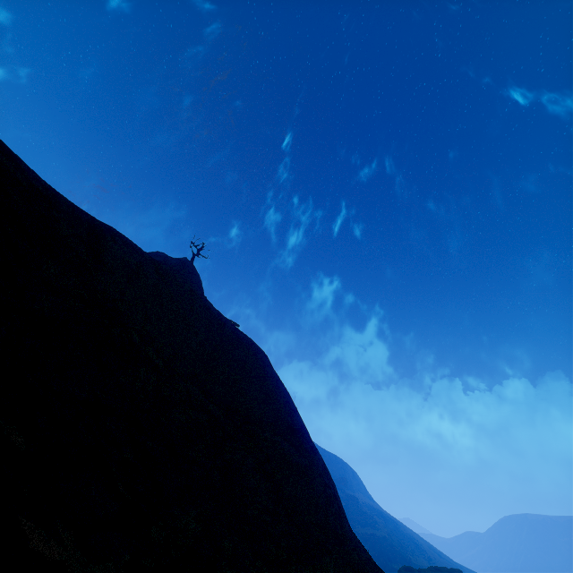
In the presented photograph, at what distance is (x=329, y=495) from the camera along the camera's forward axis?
538 inches

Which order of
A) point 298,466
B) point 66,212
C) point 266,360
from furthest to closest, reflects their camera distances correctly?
1. point 266,360
2. point 298,466
3. point 66,212

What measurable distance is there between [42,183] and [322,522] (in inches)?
608

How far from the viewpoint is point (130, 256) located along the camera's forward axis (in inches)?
476

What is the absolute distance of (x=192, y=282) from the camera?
2658 centimetres

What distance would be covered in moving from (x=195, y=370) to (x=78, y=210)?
9.03 metres

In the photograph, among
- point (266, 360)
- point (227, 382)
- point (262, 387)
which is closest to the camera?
point (227, 382)

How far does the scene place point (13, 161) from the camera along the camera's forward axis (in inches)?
268

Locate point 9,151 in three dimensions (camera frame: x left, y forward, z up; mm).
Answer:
(6740, 6969, 3277)

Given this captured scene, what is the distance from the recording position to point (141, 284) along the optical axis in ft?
41.8

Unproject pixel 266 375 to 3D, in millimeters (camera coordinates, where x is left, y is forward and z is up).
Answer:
(1315, 18703, -5816)

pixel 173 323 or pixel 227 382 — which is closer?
pixel 173 323

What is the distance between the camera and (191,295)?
17.1m

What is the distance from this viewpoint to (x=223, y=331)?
1916 cm

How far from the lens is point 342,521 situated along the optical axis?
42.8 feet

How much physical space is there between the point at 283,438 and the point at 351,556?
5.45m

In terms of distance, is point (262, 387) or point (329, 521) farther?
point (262, 387)

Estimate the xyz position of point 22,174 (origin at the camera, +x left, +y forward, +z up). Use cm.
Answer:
(630, 685, 269)

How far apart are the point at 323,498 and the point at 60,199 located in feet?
50.9

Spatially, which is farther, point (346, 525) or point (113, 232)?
point (346, 525)

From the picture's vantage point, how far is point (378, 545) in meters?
78.4

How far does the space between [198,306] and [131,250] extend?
550 centimetres

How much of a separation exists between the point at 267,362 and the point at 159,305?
28.8 ft
